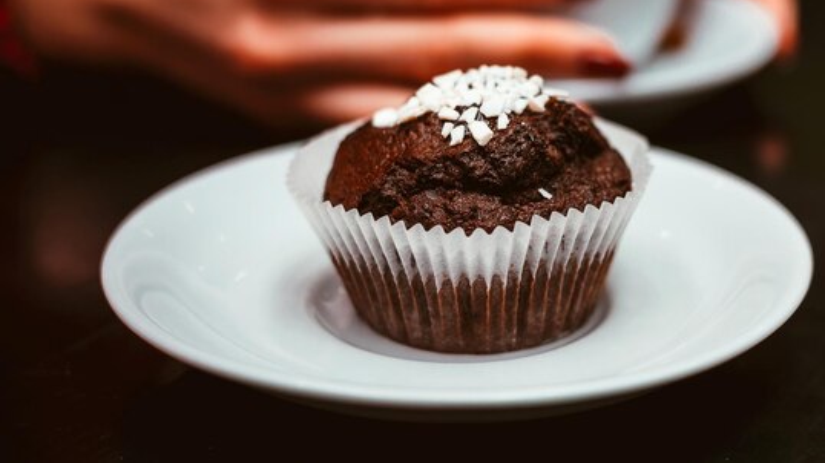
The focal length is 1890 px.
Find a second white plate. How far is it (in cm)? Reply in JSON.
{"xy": [701, 55], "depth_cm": 56.9}
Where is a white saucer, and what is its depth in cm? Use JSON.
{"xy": [322, 354], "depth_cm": 38.6}
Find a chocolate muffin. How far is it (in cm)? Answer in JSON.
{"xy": [474, 212], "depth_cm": 39.5}
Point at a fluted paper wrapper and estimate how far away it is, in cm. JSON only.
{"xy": [473, 264], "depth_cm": 39.6}
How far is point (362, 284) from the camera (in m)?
0.41
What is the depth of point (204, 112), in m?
0.57
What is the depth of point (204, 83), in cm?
56.2
